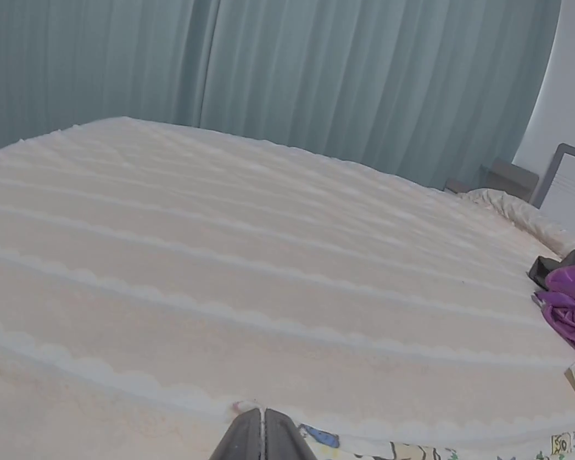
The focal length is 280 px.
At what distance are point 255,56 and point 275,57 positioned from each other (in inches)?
3.49

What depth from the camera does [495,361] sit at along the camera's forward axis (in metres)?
0.22

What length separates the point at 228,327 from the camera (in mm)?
190

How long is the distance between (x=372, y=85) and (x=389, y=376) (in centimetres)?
136.1

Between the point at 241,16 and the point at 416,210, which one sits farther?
the point at 241,16

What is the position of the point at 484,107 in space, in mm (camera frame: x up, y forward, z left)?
(687, 1347, -1070)

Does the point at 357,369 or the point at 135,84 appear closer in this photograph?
the point at 357,369

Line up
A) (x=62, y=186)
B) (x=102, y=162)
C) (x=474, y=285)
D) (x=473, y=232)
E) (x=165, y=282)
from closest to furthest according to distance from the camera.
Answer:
1. (x=165, y=282)
2. (x=62, y=186)
3. (x=474, y=285)
4. (x=102, y=162)
5. (x=473, y=232)

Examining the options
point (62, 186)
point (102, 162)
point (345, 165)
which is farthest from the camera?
point (345, 165)

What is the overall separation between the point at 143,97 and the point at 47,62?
0.57m

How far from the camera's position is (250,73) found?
1.20 metres

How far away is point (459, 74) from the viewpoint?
124.0 cm

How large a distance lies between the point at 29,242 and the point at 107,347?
16.0 cm

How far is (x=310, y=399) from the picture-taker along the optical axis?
6.00 inches

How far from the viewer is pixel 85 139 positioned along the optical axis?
0.58 m

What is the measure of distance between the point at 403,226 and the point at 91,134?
77.9 cm

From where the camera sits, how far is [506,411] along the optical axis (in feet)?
0.56

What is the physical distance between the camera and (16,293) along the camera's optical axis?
0.15m

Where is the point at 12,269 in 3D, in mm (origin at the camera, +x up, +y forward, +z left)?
(-25, 170, 226)

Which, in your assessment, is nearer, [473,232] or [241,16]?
[473,232]

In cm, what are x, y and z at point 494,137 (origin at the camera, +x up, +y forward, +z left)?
(55.6, 143.3, -119.2)

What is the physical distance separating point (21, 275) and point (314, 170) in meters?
0.65

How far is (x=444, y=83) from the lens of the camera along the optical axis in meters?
1.26
